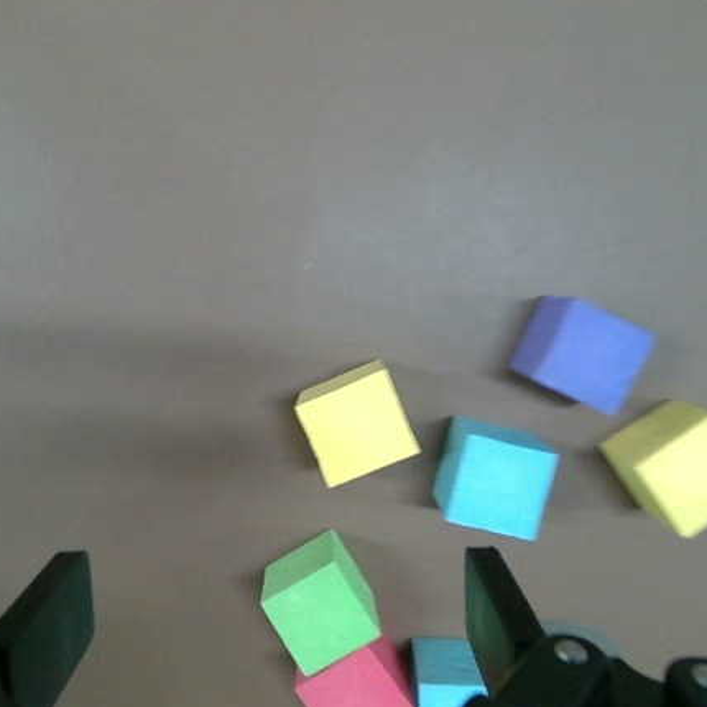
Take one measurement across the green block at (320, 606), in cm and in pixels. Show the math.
Physical size ≈ 7.7 cm
Opposite edges: (289, 553), (349, 653)
Size in the image = √((349 - 289)² + (653 - 553)²) = 117 px
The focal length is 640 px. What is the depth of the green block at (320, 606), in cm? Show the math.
Depth = focal length · physical size / size in the image = 640 · 7.7 / 117 = 42.1 cm
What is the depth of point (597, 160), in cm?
44.9
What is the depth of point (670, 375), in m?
0.458
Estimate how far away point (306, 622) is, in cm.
41.4
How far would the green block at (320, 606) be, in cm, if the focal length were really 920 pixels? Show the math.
Depth = focal length · physical size / size in the image = 920 · 7.7 / 117 = 60.5 cm
